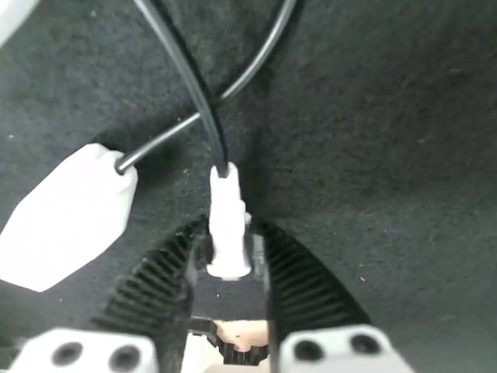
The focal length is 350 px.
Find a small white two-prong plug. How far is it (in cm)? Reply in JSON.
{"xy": [227, 203], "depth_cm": 10.9}
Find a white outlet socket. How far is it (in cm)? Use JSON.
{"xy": [66, 218], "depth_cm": 10.0}
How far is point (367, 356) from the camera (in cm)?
7.4
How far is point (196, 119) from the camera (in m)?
0.099
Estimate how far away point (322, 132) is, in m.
0.104
